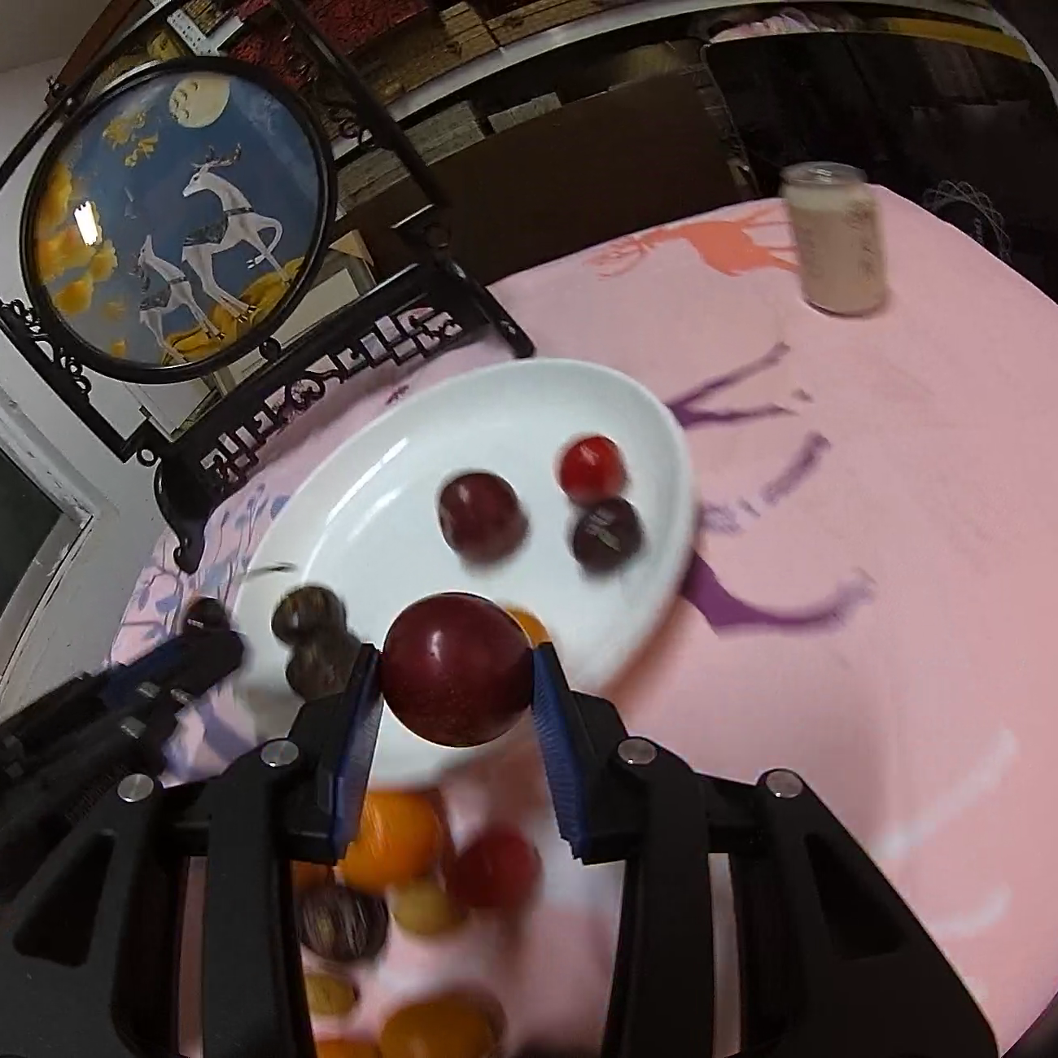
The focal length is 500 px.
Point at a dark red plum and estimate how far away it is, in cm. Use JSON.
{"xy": [457, 670], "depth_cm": 10.6}
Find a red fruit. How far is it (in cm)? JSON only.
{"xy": [496, 867], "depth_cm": 13.1}
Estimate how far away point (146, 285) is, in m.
0.338
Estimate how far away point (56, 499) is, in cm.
104.8
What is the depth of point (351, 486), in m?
0.333
